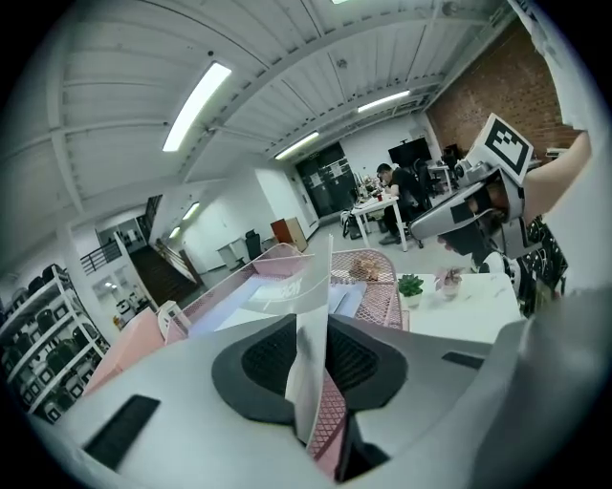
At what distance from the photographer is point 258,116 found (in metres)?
1.93

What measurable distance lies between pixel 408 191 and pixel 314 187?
3.92 meters

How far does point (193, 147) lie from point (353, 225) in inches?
132.74

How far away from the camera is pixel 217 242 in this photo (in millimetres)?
4272

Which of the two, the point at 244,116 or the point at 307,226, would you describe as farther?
the point at 307,226

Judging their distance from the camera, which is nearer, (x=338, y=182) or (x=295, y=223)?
(x=295, y=223)

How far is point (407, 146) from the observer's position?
3.07 m

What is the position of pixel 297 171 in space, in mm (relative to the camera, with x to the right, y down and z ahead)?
(-338, -2675, 4936)

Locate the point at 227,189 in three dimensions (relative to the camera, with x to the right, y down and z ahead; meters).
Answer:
(-2.136, -1.465, 3.427)

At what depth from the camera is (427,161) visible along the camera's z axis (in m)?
3.01

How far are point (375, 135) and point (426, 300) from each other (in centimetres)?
517.0

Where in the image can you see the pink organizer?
(378, 297)

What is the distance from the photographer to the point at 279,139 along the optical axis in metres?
3.08

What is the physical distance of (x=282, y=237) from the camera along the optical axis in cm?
337.3

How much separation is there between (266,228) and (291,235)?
70.6cm

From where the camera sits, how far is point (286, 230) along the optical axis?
3.28m

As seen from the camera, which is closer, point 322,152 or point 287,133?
point 287,133

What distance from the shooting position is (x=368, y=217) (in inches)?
136.31
